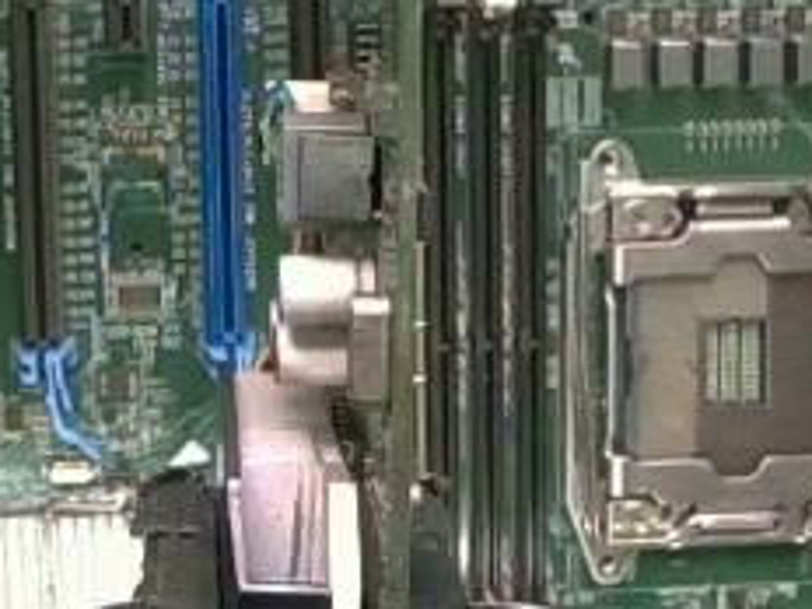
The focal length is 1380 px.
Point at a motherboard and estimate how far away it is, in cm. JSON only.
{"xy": [677, 57], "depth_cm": 30.6}
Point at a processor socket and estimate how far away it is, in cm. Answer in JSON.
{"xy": [729, 369], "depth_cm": 31.3}
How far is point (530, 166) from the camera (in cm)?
30.8
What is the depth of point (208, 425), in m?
0.312
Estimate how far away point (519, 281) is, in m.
0.310
